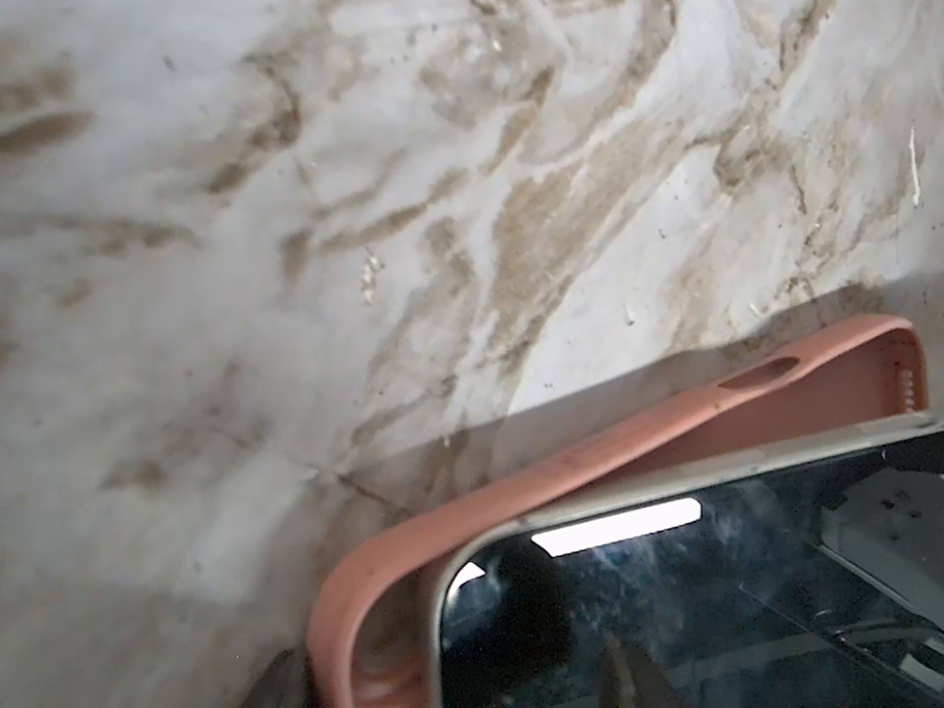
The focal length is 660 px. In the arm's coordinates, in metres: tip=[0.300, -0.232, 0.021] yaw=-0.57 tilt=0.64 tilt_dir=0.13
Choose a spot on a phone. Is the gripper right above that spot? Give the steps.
Phone: pixel (792, 567)
Where the gripper would land: (456, 693)
Gap right in the image ≈ 0.064 m
Gap up in the image ≈ 0.006 m
Image right, in the arm's axes = (cos(yaw), sin(yaw)) = (cos(-0.57), sin(-0.57)) = (0.842, -0.540)
Image up, in the arm's axes = (-sin(yaw), cos(yaw)) = (0.540, 0.842)
Move = gap right × image right + gap up × image up = 0.064 × (0.842, -0.540) + 0.006 × (0.540, 0.842) = (0.057, -0.030) m
Target = tip + move = (0.300, -0.232) + (0.057, -0.030) = (0.357, -0.262) m
Length of the move = √(0.057² + (-0.030)²) = 0.064 m
Lined up (within 0.02 m)? 0.064 ≥ 0.02, so no
